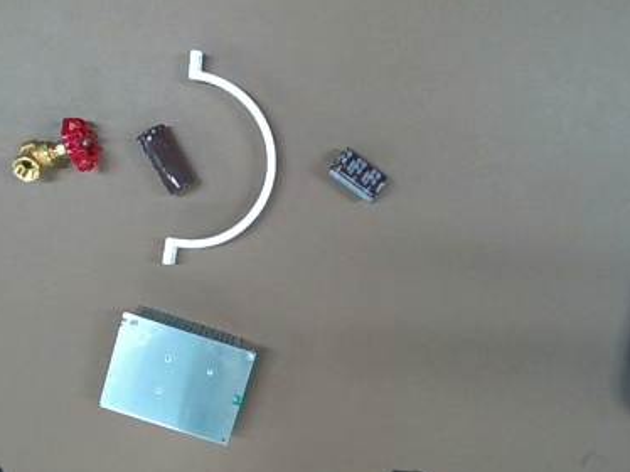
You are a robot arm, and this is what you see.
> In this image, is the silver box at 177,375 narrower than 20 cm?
Yes.
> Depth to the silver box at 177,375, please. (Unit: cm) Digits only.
62.0
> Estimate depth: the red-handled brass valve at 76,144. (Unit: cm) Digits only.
58.5
